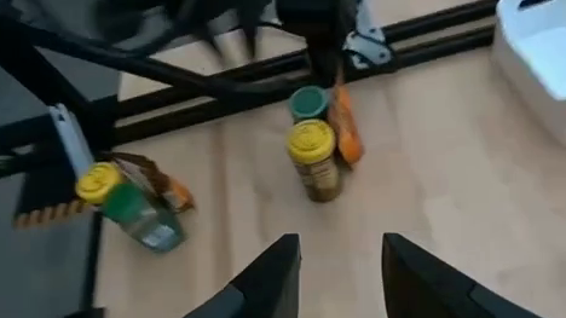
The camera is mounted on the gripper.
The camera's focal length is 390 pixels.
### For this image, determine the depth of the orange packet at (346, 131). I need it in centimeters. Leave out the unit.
44.9

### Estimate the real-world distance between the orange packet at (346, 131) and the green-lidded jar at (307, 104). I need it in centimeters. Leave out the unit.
5.6

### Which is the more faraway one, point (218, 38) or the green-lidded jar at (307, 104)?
green-lidded jar at (307, 104)

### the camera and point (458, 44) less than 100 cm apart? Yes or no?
yes

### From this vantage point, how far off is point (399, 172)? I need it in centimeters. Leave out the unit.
47.8

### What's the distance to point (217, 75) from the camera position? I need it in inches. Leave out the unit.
24.7

